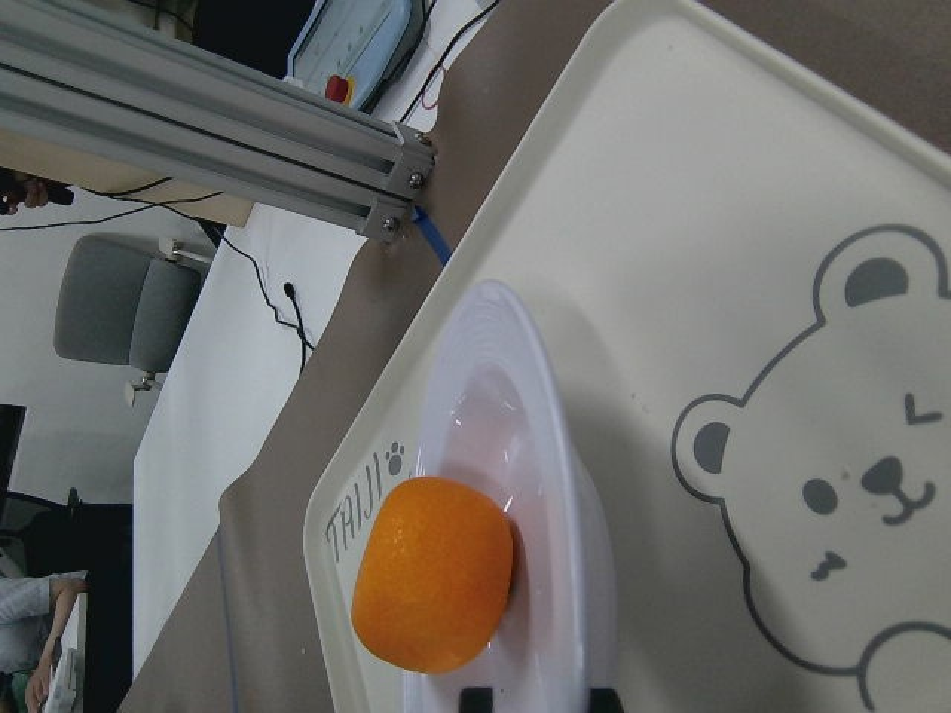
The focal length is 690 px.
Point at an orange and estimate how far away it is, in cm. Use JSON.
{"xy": [434, 578], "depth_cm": 20.2}
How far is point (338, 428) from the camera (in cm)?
47.1
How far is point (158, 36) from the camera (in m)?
0.335
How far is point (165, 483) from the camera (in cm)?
128.2
